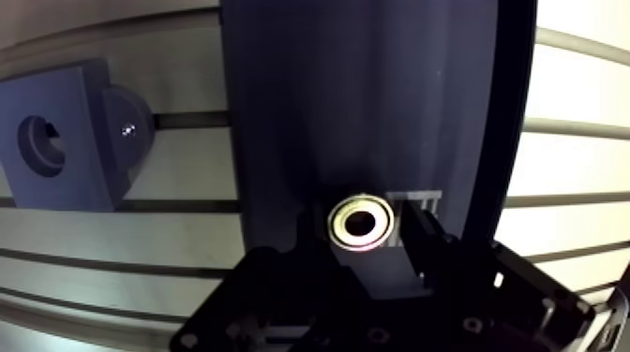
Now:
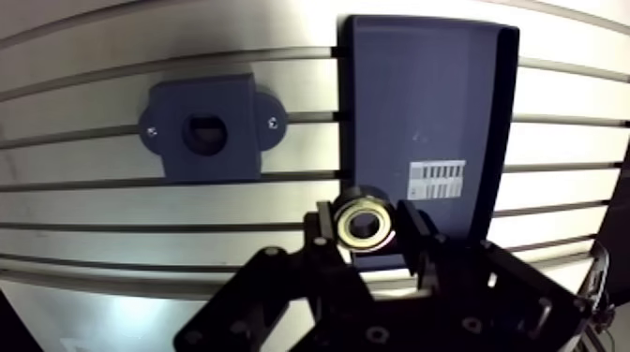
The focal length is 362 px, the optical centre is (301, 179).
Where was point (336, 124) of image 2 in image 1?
[226, 131]
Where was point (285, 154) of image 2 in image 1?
[159, 175]
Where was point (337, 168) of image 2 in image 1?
[234, 197]
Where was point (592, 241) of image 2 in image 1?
[611, 289]
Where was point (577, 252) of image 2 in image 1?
[594, 303]
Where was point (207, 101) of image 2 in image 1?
[38, 100]
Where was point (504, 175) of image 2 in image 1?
[505, 210]
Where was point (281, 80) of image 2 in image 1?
[143, 66]
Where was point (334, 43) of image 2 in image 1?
[216, 3]
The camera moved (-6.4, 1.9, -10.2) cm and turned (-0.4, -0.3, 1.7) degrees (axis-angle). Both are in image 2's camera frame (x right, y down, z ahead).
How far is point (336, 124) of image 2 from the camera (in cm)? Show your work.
In image 1: (226, 131)
Lens distortion: small
Corrected for the turn = (226, 131) rotated by (0.4, 0.3, -1.7) degrees = (226, 131)
Shift in x = 226 - 336 = -110 px
Pixels from centre = 226 - 301 = -75 px
Depth = (focal length * move right - pixels from centre * move ahead) / shift = (362 * (-6.4) - (-75) * (-10.2)) / (-110) = (-2316.8 - 765) / (-110) = -3081.8 / (-110) = 28.0 cm
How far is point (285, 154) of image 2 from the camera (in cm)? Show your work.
In image 1: (159, 175)
Lens distortion: too large to triangulate
Estimated depth ≈ 28.7 cm
